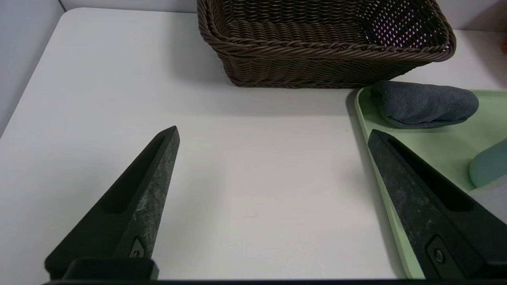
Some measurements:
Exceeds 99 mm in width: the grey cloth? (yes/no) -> No
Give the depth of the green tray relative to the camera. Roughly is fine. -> 341 mm
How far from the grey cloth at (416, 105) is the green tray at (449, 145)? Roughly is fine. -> 85 mm
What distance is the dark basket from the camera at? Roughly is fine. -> 262 mm
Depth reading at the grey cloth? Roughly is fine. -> 313 mm
